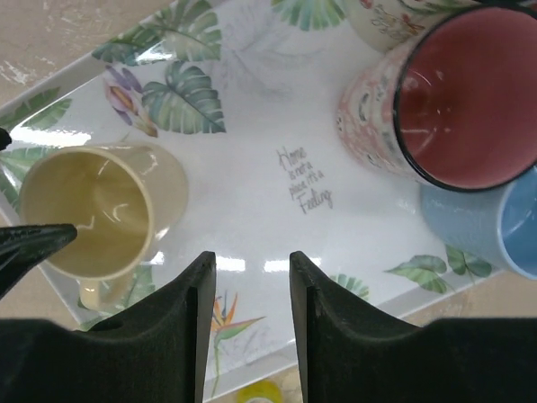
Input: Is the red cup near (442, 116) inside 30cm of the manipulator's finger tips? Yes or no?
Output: Yes
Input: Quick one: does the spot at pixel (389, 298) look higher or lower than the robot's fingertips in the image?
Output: Lower
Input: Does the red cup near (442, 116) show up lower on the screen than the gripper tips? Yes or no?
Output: No
